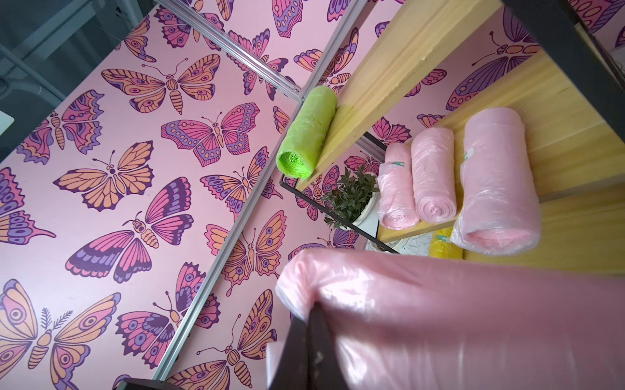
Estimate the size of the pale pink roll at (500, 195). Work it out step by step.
True span ~ 14.5 cm
Edge pixels: (493, 254), (511, 109)
Apparent span = sqrt((511 - 493)**2 + (254 - 109)**2) = 146 px
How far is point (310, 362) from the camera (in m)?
0.066
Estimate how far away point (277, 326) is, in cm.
64.8
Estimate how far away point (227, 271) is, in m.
0.629
